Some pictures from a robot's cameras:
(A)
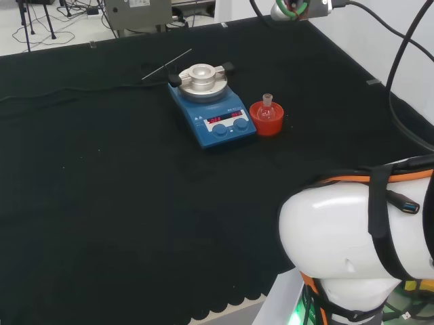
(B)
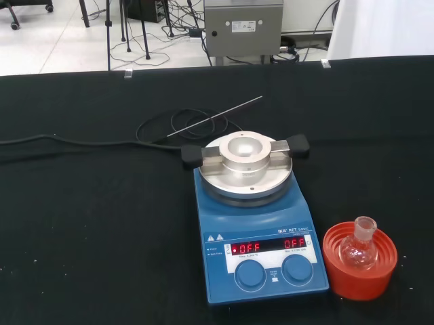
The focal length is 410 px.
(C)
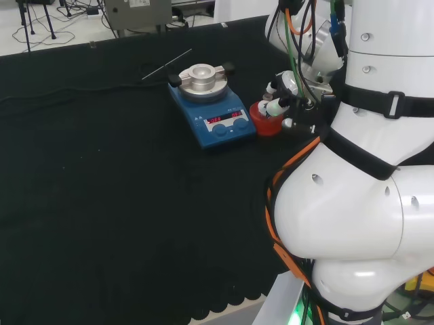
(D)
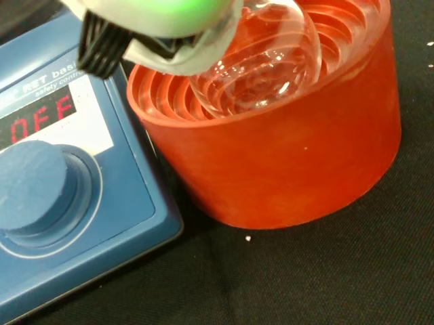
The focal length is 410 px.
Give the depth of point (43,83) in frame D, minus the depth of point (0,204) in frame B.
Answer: -52.6 cm
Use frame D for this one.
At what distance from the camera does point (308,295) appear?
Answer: 12.2 cm
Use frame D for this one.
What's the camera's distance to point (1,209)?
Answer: 12.8 cm
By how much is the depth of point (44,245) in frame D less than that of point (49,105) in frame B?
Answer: 79.5 cm
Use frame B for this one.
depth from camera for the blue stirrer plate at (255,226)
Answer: 57.5 cm
